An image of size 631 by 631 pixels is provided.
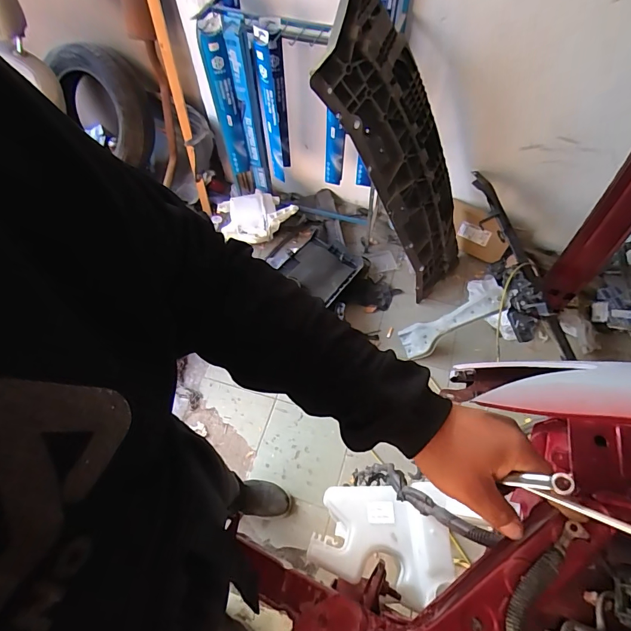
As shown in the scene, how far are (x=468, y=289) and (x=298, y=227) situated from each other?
0.796 metres

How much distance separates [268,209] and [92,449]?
1.559 metres

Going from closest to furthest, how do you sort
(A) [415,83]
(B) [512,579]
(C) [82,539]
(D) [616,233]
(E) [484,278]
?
(C) [82,539] → (B) [512,579] → (A) [415,83] → (D) [616,233] → (E) [484,278]

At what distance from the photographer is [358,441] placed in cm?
40.3

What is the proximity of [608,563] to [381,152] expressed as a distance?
41.94 inches

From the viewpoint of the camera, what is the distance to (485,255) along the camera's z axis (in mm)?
1729

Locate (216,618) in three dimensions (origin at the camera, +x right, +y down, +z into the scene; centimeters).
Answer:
(-8.3, 25.2, 33.3)

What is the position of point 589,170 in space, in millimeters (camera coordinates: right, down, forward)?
(981, -519, 1433)

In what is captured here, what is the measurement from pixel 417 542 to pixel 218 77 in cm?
134.5

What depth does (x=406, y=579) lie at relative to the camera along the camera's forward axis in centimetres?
56.8

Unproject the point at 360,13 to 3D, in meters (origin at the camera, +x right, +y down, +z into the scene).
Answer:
(0.102, -0.686, 0.909)

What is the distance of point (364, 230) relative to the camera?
181.5 cm

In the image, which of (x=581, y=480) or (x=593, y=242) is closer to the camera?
(x=581, y=480)

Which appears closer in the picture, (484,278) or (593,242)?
(593,242)

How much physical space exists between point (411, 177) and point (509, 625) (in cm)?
118.8

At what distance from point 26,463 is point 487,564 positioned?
377mm

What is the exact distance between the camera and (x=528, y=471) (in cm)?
34.8

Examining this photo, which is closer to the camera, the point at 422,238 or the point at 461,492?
the point at 461,492

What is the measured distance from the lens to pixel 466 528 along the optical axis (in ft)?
1.609

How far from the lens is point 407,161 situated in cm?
123.4

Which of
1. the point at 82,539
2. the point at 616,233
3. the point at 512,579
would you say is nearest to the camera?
the point at 82,539

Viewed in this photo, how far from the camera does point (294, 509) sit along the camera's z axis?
4.336 ft

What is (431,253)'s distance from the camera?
5.150 ft
